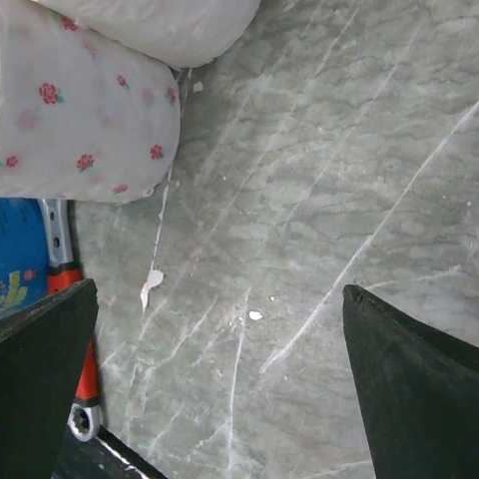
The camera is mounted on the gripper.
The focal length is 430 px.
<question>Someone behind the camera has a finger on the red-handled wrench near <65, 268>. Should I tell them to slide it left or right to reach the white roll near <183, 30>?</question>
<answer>Right.</answer>
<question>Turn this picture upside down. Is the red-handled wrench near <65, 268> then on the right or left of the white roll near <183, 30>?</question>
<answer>Right.</answer>
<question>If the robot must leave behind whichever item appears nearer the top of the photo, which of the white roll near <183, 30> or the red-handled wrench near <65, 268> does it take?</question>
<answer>The red-handled wrench.</answer>
